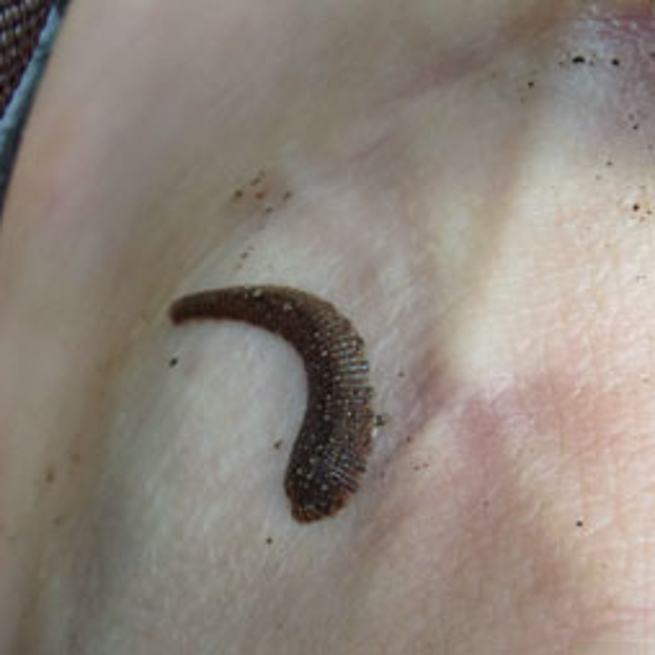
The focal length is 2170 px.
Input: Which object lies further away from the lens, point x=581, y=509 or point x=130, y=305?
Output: point x=130, y=305
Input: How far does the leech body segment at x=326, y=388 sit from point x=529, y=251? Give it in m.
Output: approximately 0.017 meters
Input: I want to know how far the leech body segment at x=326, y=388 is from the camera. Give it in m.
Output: approximately 0.147 meters
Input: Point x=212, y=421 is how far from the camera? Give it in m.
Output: approximately 0.151 meters
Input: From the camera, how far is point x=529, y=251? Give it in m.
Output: approximately 0.146 meters
